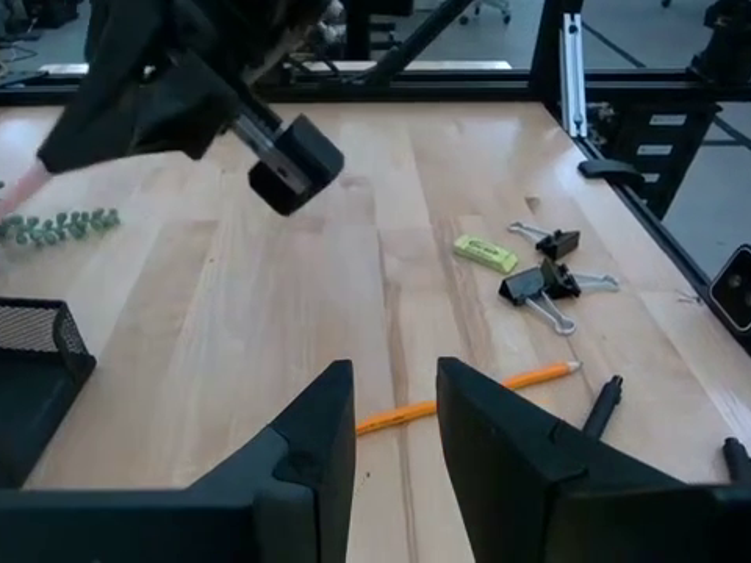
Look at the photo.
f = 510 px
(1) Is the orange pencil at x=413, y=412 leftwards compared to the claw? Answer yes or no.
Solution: No.
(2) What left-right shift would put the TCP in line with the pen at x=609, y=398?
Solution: Right by 14.2 cm.
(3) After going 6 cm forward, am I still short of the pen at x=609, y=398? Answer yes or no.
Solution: Yes.
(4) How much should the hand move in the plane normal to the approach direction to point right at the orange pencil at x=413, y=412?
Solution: Right by 2.9 cm, then down by 10.9 cm.
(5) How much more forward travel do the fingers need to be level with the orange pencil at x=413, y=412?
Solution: 14.9 cm.
